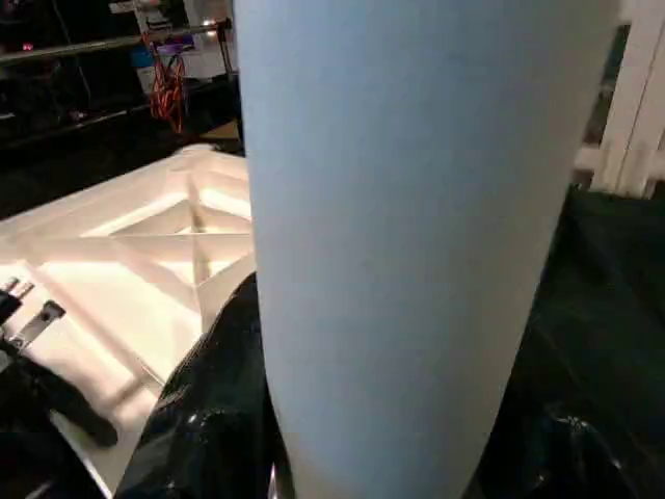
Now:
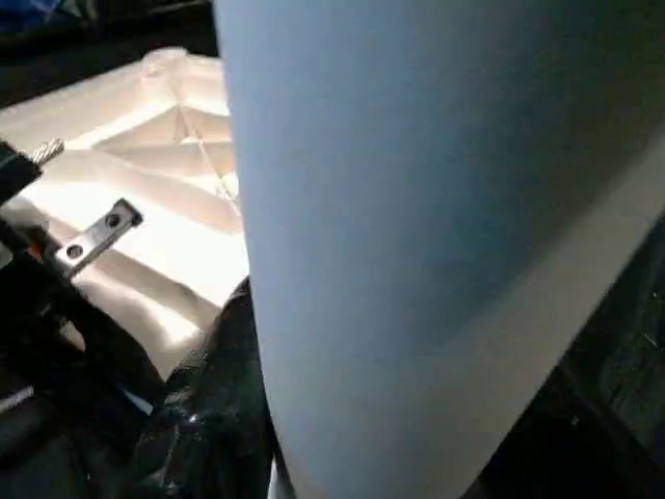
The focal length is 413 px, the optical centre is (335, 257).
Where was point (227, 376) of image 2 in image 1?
on the gripper
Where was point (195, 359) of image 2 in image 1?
on the gripper
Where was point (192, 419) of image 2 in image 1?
on the gripper
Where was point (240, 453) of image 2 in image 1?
on the gripper
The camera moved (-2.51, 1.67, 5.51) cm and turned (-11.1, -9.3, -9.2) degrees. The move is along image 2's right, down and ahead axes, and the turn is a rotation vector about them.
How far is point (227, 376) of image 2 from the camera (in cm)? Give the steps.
Same point in image 1: it moves with the camera, so can't triangulate
Estimated depth ≈ 6.5 cm
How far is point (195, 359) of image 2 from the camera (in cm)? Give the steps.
Same point in image 1: it moves with the camera, so can't triangulate
Estimated depth ≈ 6.8 cm
